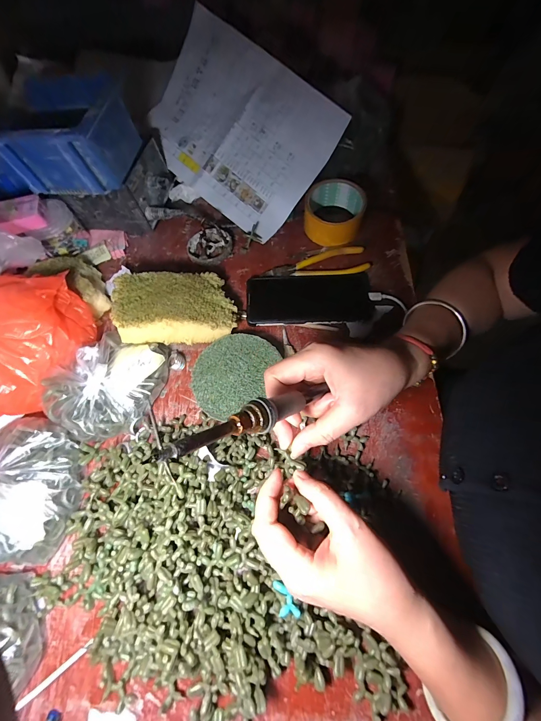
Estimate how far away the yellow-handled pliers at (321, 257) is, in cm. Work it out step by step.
Edges: (262, 274), (370, 263)
Actual size across the line of sight ≈ 15.9 cm
Apparent size = √((370 - 262)² + (274 - 263)²) = 109 px
Focal length ≈ 290 px
Distance from the camera = focal length × actual size / apparent size = 290 × 15.9 / 109 = 42.3 cm
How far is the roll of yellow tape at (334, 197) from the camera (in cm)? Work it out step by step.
Edges: (334, 178), (334, 247)
Actual size across the line of sight ≈ 10.4 cm
Apparent size = 247 - 178 = 69 px
Distance from the camera = focal length × actual size / apparent size = 290 × 10.4 / 69 = 43.7 cm
